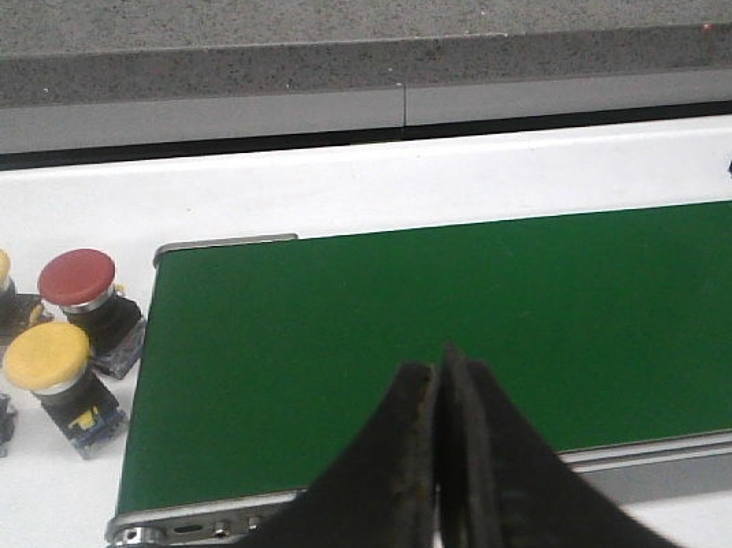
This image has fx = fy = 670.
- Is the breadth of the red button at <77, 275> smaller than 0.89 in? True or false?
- false
